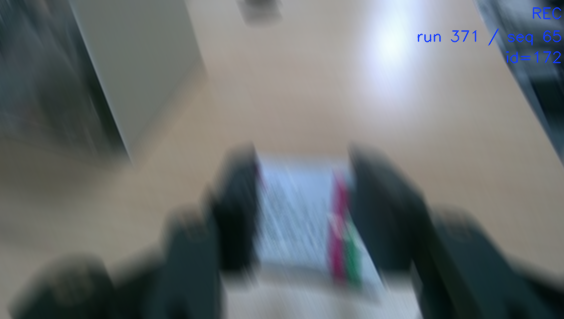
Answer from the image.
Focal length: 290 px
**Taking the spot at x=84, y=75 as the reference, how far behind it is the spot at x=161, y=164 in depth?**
0.030 metres

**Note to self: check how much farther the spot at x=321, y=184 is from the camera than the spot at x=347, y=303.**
0.037 metres

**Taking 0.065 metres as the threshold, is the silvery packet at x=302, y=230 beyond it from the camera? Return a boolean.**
True

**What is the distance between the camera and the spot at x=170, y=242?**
0.063 metres

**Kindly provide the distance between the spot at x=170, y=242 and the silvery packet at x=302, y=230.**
0.095 metres

